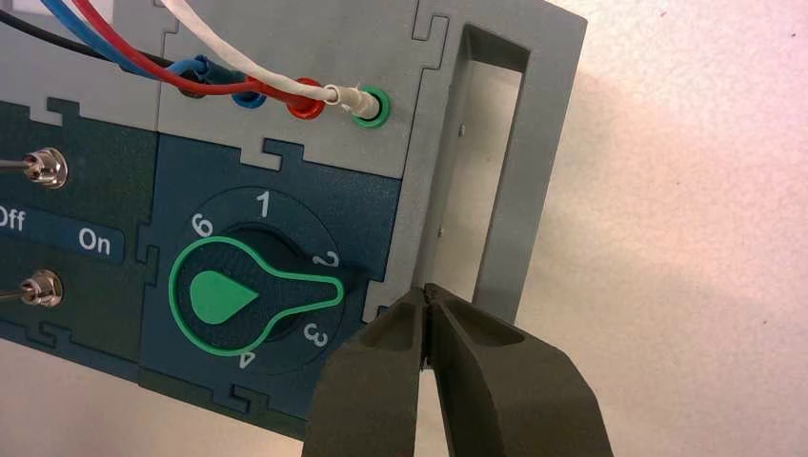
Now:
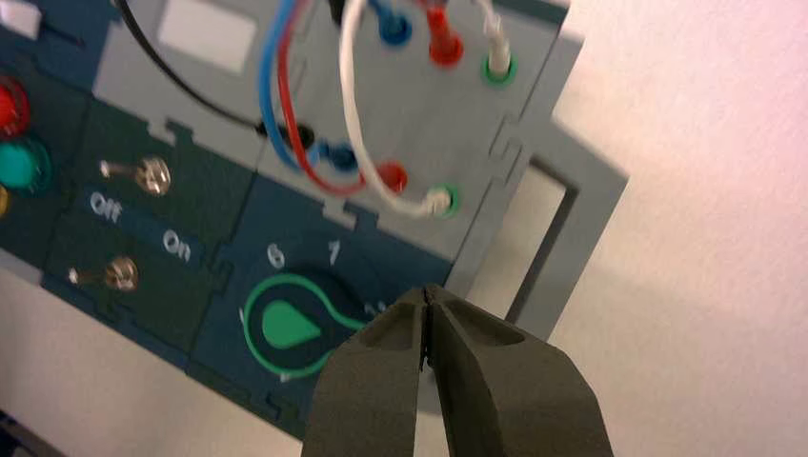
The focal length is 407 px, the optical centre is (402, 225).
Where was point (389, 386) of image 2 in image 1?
on the gripper
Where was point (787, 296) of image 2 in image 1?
[739, 379]
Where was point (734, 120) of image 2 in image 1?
[698, 187]
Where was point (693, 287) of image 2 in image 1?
[641, 362]
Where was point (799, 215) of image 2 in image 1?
[759, 296]
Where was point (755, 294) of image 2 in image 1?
[705, 374]
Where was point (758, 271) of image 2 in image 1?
[711, 351]
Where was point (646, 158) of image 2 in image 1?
[601, 222]
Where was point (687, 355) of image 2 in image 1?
[630, 430]
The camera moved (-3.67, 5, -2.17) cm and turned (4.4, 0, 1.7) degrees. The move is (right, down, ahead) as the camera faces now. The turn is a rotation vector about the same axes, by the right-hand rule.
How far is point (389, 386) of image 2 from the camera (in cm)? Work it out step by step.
Same point in image 1: it moves with the camera, so can't triangulate
Depth by eye: about 7.3 cm
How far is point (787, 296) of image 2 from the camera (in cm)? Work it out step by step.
Same point in image 1: (739, 379)
Lens distortion: small
Without the rotation = (739, 379) rotated by (-4.4, 0, -1.7) degrees = (755, 405)
Shift in y = 405 - 296 = 109 px
Pixels from centre = 405 - 225 = 180 px
Depth = (focal length * move down - pixels from centre * move ahead) / shift = (407 * 5 - 180 * (-2.17)) / 109 = (2035 - (-390.6)) / 109 = 2425.6 / 109 = 22.3 cm
